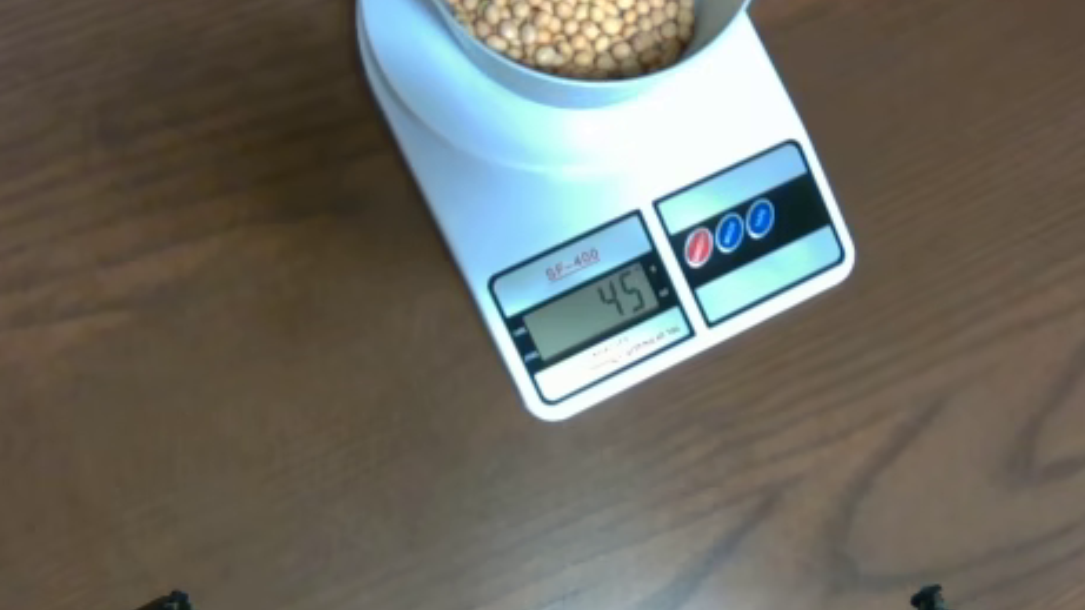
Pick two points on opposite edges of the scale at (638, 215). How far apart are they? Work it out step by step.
Real size ≈ 15.1 cm
Edges: (430, 206), (764, 47)
Size in pixels = sqrt((764 - 430)^2 + (206 - 47)^2) = 370 px
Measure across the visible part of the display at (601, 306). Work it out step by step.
Real size ≈ 5.1 cm
Edges: (534, 338), (649, 284)
Size in pixels = sqrt((649 - 534)^2 + (338 - 284)^2) = 127 px
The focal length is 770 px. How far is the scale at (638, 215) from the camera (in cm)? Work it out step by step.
Depth = focal length * real size / size in pixels = 770 * 15.1 / 370 = 31.4 cm
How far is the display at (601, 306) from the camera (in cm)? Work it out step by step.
Depth = focal length * real size / size in pixels = 770 * 5.1 / 127 = 30.9 cm
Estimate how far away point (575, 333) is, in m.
0.30
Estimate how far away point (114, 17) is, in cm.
30.7
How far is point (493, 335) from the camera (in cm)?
29.6
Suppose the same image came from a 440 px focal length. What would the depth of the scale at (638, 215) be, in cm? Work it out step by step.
Depth = focal length * real size / size in pixels = 440 * 15.1 / 370 = 18.0 cm
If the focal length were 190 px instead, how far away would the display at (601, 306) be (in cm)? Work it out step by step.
Depth = focal length * real size / size in pixels = 190 * 5.1 / 127 = 7.6 cm
